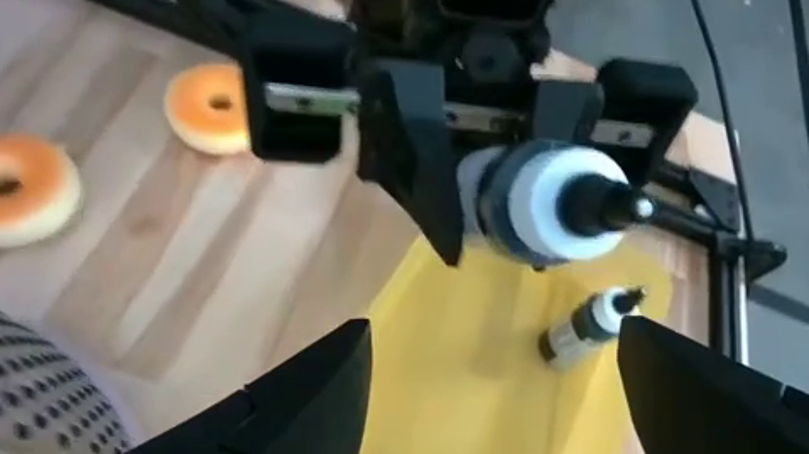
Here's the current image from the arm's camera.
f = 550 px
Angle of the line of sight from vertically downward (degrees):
32 degrees
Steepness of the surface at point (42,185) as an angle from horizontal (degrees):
7 degrees
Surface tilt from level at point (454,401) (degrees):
1 degree
